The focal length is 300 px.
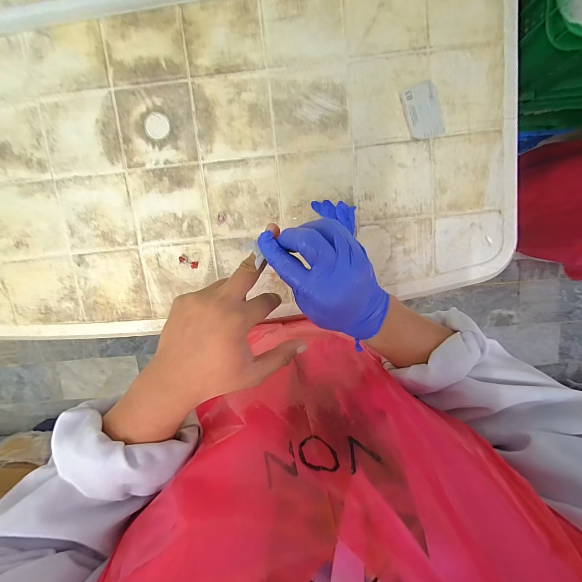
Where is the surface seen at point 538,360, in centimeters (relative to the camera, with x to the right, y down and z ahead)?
(116.2, 32.6, 138.4)

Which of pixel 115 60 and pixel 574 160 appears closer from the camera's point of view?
pixel 115 60

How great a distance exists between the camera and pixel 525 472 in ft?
0.79

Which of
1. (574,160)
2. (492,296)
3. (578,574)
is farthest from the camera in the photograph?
(492,296)

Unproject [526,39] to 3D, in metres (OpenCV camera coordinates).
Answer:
(0.504, -0.539, 0.631)

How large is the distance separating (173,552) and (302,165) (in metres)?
0.65

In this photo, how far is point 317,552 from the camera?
6.97 inches

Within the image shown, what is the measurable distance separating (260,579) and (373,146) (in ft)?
2.32

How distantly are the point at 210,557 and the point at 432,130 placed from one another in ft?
2.52

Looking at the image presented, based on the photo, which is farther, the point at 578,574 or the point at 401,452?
the point at 401,452

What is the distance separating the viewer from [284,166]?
25.79 inches

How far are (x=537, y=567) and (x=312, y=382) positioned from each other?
196 millimetres

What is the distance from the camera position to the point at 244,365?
260mm

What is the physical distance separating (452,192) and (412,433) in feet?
1.95

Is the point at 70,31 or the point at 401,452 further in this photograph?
the point at 70,31

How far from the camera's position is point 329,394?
0.29 metres

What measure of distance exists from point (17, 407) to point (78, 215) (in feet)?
4.42

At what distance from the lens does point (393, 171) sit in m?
0.65

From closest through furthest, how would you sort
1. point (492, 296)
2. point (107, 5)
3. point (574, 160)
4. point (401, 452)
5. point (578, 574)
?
point (578, 574)
point (401, 452)
point (107, 5)
point (574, 160)
point (492, 296)

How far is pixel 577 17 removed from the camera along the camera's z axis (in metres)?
0.52

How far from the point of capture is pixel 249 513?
193 mm

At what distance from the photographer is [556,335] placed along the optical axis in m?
1.39

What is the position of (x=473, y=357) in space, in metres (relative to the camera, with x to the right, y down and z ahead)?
(0.180, 0.066, 0.292)
